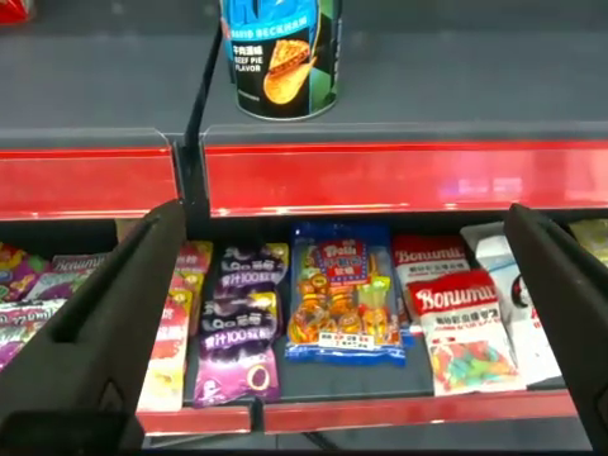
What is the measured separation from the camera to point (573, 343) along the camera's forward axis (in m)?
0.093

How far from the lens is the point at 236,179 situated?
260 millimetres

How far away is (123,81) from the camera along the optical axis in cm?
29.3

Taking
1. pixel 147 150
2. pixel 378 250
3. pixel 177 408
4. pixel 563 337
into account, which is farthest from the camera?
pixel 378 250

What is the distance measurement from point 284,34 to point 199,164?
9.3 cm

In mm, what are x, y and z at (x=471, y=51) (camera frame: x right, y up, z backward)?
(132, 139, -320)

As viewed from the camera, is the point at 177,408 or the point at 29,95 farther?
the point at 177,408

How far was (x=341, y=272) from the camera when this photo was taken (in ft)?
2.057

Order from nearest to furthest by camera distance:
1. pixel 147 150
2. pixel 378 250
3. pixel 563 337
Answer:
1. pixel 563 337
2. pixel 147 150
3. pixel 378 250

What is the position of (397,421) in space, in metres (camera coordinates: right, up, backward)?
(0.125, -0.260, -0.542)

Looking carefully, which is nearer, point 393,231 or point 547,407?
point 547,407

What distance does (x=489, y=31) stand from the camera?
1.138 ft

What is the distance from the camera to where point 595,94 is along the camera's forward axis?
27.7cm

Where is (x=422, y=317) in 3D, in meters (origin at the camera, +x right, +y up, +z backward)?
(0.171, -0.129, -0.586)

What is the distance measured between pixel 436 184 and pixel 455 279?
0.392 m

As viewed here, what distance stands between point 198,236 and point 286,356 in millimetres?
283

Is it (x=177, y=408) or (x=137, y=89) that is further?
(x=177, y=408)

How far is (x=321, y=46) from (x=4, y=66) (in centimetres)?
24.3

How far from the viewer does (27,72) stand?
0.302 metres

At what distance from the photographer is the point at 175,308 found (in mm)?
583

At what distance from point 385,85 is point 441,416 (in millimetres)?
457

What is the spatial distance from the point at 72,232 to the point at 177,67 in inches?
21.50

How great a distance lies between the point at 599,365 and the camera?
0.273 feet
